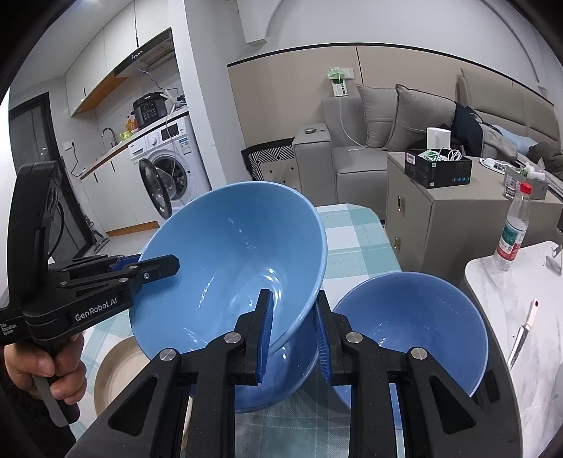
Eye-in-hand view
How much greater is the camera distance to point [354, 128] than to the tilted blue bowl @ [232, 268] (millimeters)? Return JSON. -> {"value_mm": 1152}
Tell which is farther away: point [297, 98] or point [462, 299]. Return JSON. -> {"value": "point [297, 98]"}
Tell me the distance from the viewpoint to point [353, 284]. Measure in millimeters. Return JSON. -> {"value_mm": 333}
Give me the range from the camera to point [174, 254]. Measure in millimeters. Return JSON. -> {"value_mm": 189}
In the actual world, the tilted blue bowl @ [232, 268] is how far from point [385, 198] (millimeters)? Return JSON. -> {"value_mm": 1010}
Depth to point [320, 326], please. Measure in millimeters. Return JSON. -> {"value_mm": 91}
